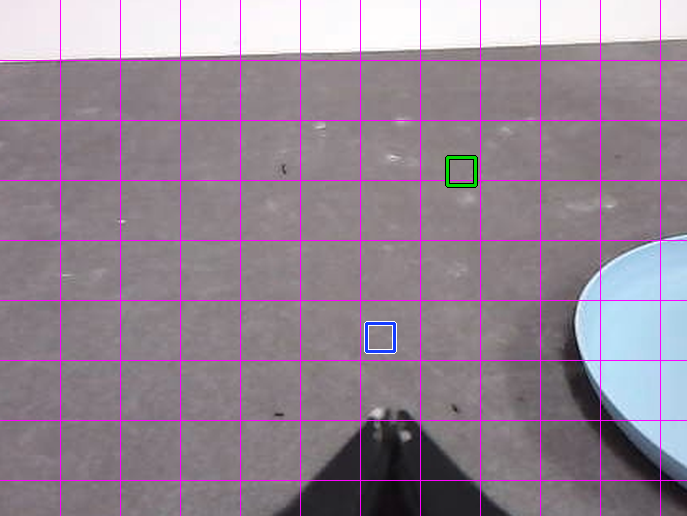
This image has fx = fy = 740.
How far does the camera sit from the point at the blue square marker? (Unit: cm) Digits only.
34.9

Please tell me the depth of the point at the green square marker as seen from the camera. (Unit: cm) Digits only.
50.7

